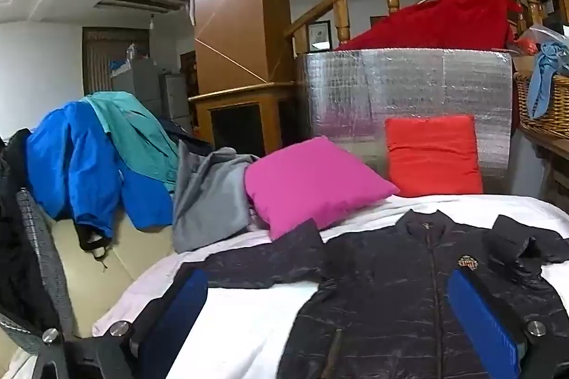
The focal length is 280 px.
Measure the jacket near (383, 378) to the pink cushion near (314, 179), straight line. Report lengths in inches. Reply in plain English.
The real-world distance between the jacket near (383, 378) and the pink cushion near (314, 179) is approximately 23.4in.

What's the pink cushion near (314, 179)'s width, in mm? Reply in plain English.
The physical width of the pink cushion near (314, 179) comes out to 360mm.

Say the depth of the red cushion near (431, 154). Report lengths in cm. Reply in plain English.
The range from the camera to the red cushion near (431, 154) is 110.5cm.

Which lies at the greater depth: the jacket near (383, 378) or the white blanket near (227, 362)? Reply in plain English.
Looking at the jacket near (383, 378) and the white blanket near (227, 362), the one further back is the white blanket.

